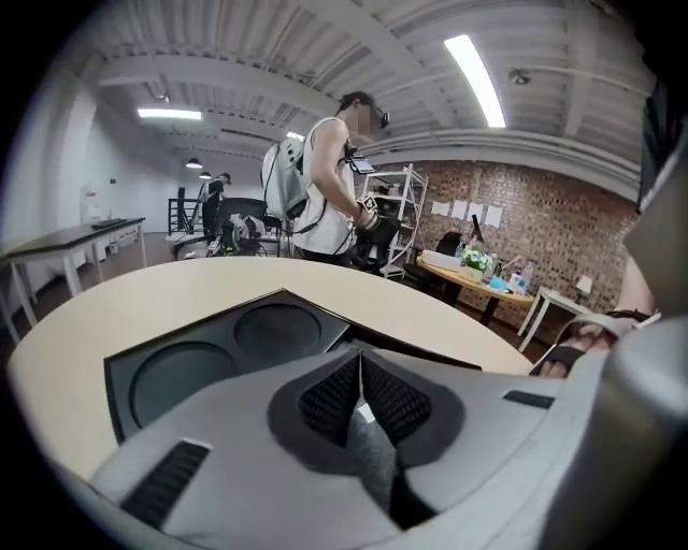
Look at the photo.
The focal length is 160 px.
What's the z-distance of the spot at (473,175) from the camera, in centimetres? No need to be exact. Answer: ~209 cm.
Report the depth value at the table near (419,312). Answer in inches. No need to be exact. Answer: ~15 in.
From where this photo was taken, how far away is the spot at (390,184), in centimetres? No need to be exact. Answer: ~298 cm.
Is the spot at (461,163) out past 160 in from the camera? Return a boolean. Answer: False
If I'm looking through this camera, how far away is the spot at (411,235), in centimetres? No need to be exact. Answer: ~293 cm.
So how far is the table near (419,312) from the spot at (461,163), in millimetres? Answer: ~3084 mm.
